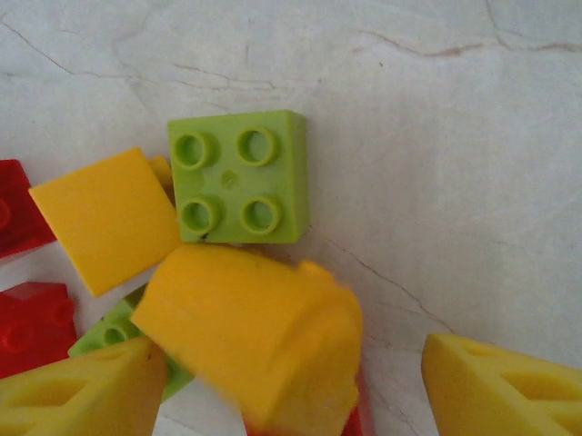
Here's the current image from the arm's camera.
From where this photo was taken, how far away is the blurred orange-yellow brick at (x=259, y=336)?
7.2 cm
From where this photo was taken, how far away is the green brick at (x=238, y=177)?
8.6 cm
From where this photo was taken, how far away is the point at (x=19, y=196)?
12.1 cm
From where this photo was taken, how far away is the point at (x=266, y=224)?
8.8 cm
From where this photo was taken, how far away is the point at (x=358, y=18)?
9.0 cm
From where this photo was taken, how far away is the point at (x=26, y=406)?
6.3 cm
